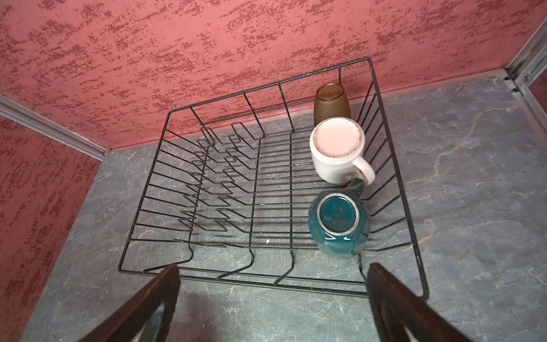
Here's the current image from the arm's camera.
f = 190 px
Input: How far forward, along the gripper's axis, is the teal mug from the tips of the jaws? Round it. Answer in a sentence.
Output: Counting only the direction the gripper points, the teal mug is ahead of the jaw tips by 4 inches.
